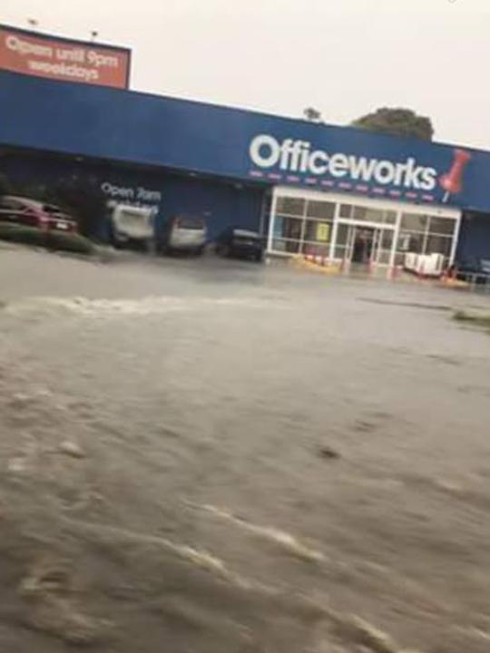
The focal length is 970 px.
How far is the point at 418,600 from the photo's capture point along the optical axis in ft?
13.7

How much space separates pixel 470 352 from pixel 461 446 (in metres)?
6.81

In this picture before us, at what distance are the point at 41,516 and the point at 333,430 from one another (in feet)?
10.6

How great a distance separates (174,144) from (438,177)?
1273 cm

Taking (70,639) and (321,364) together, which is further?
(321,364)

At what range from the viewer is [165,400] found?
823cm

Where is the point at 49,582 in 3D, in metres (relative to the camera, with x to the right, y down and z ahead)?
(-0.81, 1.07, 4.03)

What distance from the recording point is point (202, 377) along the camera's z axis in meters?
9.59

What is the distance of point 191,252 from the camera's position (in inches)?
1644

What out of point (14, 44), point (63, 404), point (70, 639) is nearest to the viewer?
point (70, 639)

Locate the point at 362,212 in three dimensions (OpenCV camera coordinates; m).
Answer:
(5.69, -5.52, 46.84)

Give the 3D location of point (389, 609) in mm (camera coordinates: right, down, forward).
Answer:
(605, 1185, 4043)

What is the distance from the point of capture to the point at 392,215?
46.9m

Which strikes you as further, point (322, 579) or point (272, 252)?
point (272, 252)

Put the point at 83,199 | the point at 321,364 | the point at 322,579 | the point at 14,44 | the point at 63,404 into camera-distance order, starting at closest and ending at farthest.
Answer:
the point at 322,579, the point at 63,404, the point at 321,364, the point at 83,199, the point at 14,44

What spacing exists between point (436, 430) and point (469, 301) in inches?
855

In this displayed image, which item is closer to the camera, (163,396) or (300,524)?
(300,524)

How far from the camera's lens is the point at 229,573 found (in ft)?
14.1

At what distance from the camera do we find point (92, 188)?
4284 cm

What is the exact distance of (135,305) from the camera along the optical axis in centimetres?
1678

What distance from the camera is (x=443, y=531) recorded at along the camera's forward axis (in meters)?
5.23

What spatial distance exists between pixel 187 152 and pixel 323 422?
37244 millimetres

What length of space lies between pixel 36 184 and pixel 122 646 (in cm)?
4226
